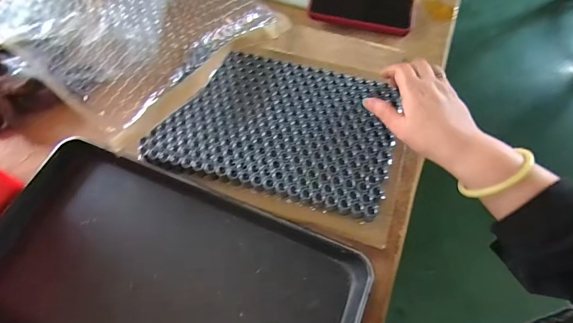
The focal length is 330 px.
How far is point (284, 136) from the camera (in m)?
0.400
